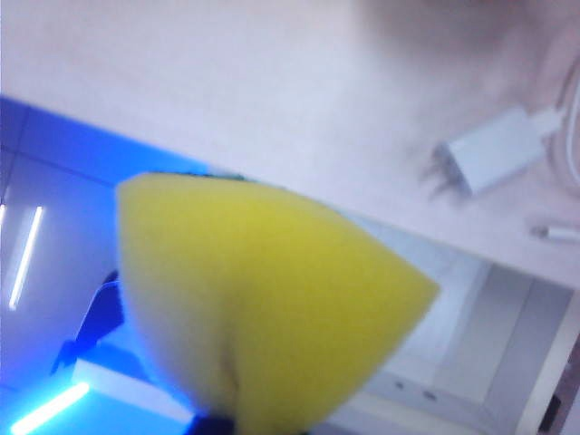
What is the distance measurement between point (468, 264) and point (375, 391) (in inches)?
6.26

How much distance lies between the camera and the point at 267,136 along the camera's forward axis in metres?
0.261

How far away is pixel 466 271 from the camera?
16.77 inches

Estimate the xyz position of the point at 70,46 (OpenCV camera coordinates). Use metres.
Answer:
(-0.144, -0.108, 0.264)

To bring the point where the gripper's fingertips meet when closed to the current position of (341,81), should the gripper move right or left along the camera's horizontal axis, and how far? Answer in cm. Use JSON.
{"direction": "right", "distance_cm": 3.7}

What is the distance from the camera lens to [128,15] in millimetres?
261

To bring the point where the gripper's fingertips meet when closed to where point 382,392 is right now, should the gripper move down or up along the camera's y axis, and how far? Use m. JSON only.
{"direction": "down", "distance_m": 0.139}

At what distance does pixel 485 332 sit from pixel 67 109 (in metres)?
0.425

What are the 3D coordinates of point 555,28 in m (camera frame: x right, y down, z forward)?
(0.156, -0.112, 0.246)

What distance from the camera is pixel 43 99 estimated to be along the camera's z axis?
0.267 metres

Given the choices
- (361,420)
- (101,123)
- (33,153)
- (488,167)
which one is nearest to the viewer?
(488,167)

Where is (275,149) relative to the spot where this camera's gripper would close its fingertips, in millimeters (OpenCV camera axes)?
(-4, -79, 165)

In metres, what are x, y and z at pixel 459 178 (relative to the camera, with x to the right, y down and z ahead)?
(0.096, -0.022, 0.243)

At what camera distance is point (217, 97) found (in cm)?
26.1

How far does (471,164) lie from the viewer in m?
0.232

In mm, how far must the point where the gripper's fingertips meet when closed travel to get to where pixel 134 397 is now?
267

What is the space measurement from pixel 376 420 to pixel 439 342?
0.376 ft

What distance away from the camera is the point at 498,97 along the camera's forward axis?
0.251 meters

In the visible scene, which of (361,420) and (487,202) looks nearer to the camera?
(487,202)

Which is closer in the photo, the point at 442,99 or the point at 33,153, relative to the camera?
the point at 442,99

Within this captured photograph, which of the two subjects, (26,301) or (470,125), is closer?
(470,125)

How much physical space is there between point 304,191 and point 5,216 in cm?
95.2

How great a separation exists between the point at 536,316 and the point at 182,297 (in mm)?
413

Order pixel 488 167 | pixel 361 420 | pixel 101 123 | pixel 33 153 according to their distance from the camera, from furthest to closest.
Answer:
pixel 33 153 > pixel 361 420 > pixel 101 123 > pixel 488 167

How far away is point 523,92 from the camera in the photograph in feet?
0.820

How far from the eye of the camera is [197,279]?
0.087 meters

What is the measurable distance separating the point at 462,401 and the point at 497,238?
0.856ft
